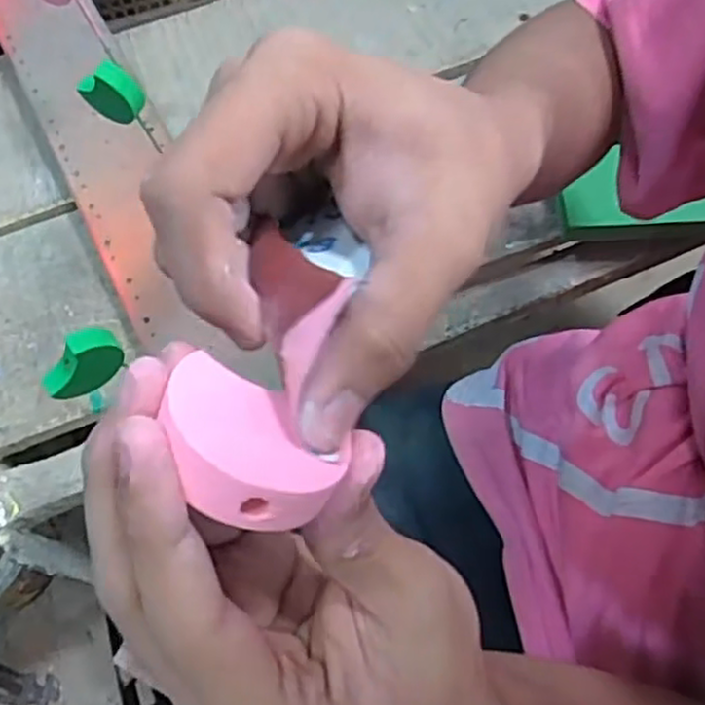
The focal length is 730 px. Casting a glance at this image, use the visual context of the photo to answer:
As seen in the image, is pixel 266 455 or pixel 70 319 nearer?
pixel 266 455

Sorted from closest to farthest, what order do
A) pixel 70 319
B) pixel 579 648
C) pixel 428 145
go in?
pixel 428 145, pixel 579 648, pixel 70 319

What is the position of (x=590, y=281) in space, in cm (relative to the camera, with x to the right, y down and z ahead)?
(17.7, -5.4, 55.0)

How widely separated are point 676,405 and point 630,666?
14.3 centimetres

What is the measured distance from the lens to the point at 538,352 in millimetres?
542

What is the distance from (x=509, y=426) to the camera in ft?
1.618

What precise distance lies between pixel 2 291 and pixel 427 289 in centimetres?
47.4

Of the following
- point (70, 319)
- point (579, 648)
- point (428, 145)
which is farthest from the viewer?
point (70, 319)

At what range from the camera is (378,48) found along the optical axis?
0.622 m

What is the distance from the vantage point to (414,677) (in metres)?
0.185

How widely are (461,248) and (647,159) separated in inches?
8.98

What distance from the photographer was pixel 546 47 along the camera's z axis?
32.8cm

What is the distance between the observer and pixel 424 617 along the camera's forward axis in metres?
0.186

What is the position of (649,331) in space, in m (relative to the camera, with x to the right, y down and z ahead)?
(0.195, -0.015, 0.490)

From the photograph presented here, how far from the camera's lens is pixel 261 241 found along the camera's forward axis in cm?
18.8

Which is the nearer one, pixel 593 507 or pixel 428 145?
pixel 428 145

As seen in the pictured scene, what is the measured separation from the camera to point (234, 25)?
63.7 centimetres

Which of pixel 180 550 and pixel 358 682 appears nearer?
pixel 180 550

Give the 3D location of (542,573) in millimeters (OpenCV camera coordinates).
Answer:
(112, 129, 450)

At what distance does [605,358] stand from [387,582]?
344 millimetres

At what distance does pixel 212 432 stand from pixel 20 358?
42.6cm

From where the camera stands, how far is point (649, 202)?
37.9 cm

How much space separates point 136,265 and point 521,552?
0.323 meters
